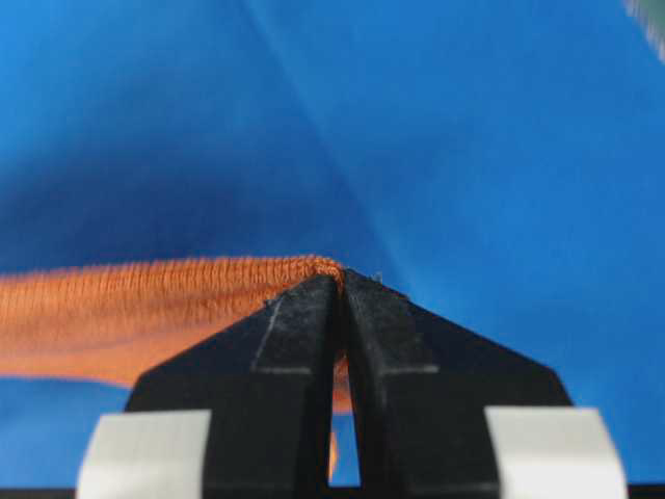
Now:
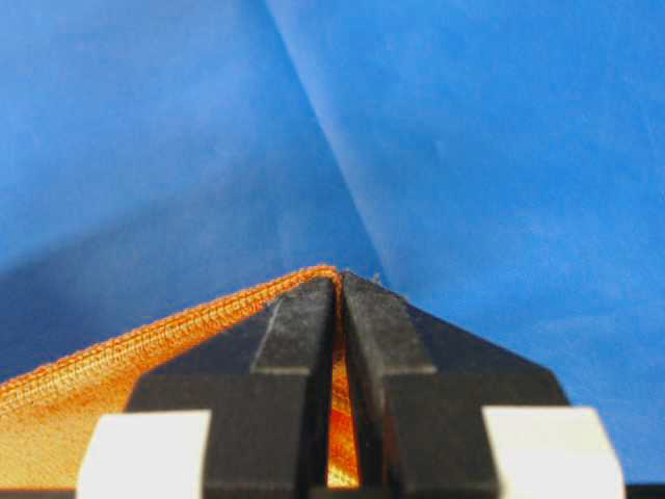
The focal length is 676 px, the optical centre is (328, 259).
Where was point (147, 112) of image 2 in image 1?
[140, 27]
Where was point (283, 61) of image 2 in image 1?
out of view
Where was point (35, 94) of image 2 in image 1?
[52, 21]
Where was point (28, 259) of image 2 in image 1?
[56, 142]
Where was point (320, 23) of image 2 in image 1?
out of view
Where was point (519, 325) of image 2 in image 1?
[444, 156]
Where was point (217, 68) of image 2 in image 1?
out of view
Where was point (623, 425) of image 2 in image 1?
[533, 222]
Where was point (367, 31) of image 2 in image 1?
out of view
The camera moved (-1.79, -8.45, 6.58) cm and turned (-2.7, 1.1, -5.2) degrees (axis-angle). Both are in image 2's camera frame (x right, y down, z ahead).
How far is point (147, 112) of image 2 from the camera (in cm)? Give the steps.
Same point in image 1: (140, 27)
Lens distortion: small
Without the rotation = (140, 27) rotated by (2.7, -1.1, 5.2) degrees = (146, -28)
Disparity in y = -28 - 112 = -140 px
Pixels from centre = -28 - 259 = -287 px
Depth = (focal length * move down - pixels from centre * move ahead) / disparity = (676 * (-8.45) - (-287) * 6.58) / (-140) = (-5712.2 - (-1888.46)) / (-140) = -3823.74 / (-140) = 27.3 cm
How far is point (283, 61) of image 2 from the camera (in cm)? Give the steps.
Same point in image 1: out of view, so can't triangulate
Depth: about 27.7 cm
